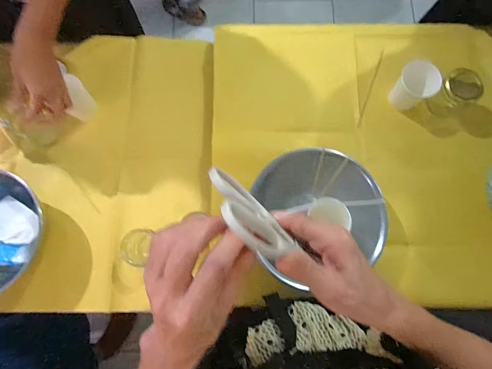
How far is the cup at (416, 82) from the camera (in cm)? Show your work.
Edge pixels: (388, 99), (439, 70)
Physical span ≈ 12.1 cm
Apparent span = √((439 - 388)² + (99 - 70)²) = 59 px
Focal length ≈ 310 px
Distance = focal length · physical span / apparent span = 310 · 12.1 / 59 = 63.6 cm
